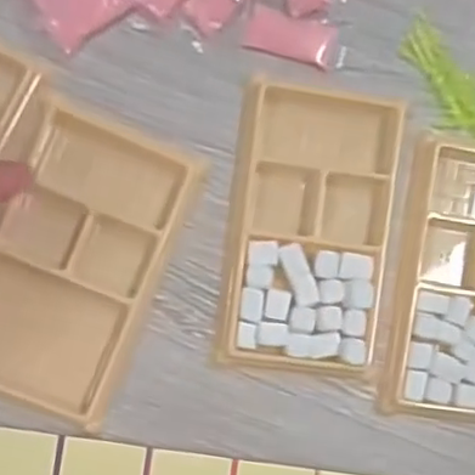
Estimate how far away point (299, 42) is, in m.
0.362
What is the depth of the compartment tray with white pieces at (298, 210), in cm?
36.1
